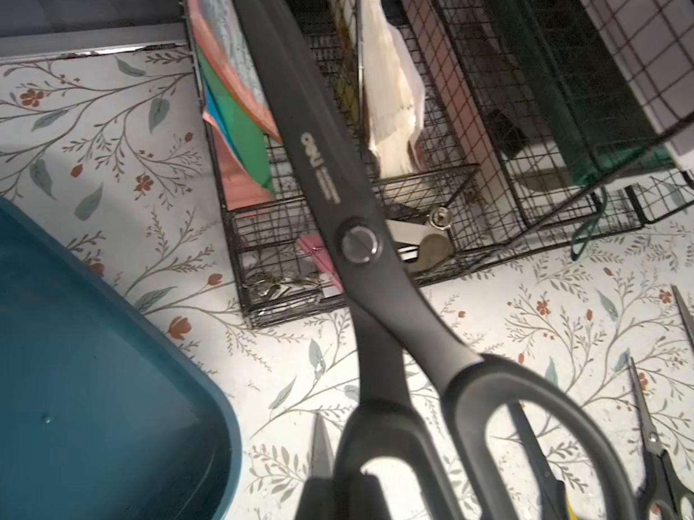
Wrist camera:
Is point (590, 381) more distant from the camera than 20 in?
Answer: no
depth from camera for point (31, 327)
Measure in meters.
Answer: The camera is 0.247 m from point (31, 327).
